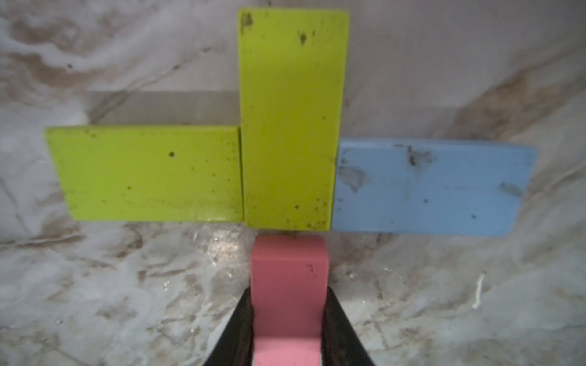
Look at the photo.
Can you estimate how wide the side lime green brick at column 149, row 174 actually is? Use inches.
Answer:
about 1.2 in
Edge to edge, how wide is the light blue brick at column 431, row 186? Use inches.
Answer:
about 1.2 in
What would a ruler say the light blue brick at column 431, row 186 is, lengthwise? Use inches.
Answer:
about 2.4 in
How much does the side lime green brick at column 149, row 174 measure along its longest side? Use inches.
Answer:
about 2.3 in
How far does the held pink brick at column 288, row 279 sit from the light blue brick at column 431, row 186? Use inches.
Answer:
about 2.2 in
